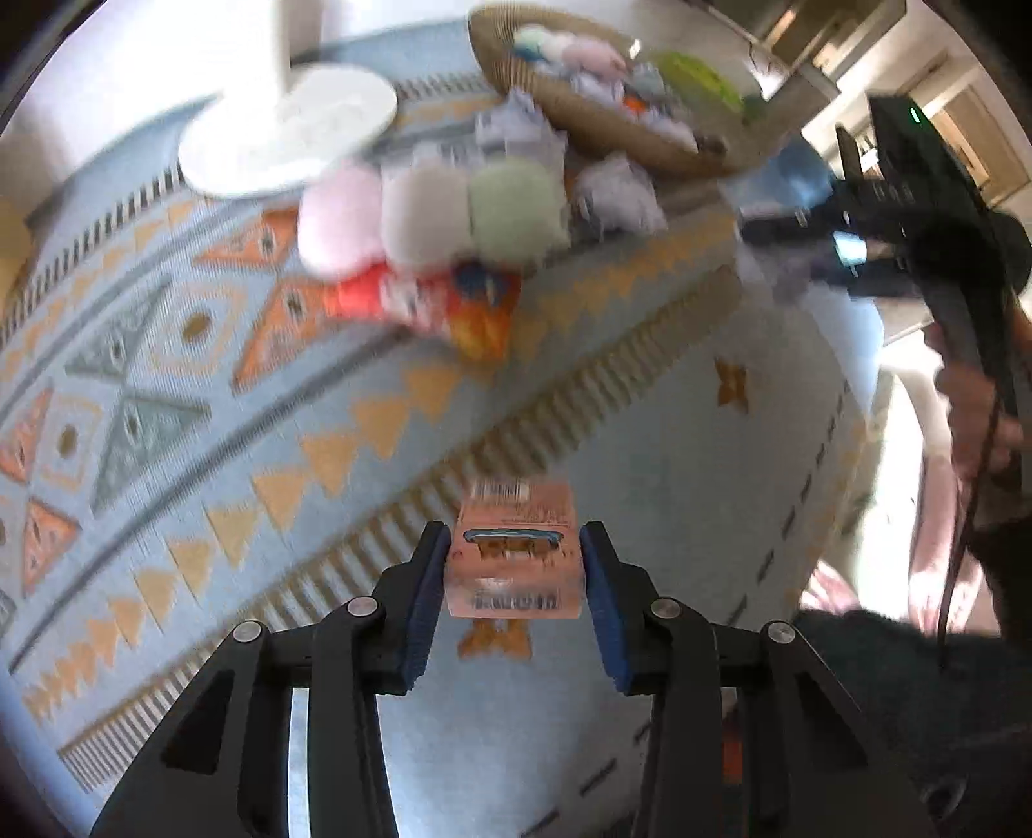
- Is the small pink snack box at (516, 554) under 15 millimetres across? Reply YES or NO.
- NO.
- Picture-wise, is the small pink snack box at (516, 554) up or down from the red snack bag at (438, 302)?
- Down.
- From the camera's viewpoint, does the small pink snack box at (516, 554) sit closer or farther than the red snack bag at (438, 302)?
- Closer.
